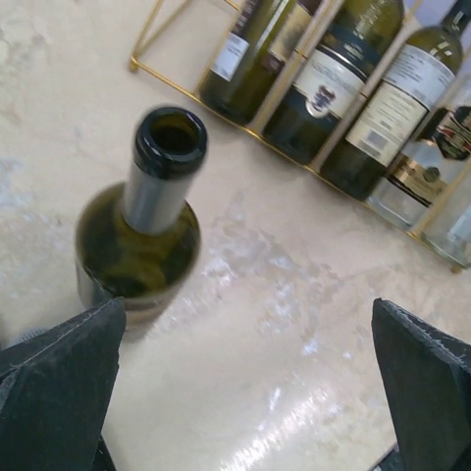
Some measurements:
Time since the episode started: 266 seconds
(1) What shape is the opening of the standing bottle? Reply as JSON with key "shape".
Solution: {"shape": "round"}
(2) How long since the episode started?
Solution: It has been 266 seconds since the episode started.
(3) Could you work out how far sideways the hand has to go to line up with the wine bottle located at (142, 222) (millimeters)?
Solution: left 53 millimetres
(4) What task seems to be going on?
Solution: The gripper seems to be handling bottles near a rack, perhaps to pick up the standing one.
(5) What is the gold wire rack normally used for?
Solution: It is normally used for holding bottles.
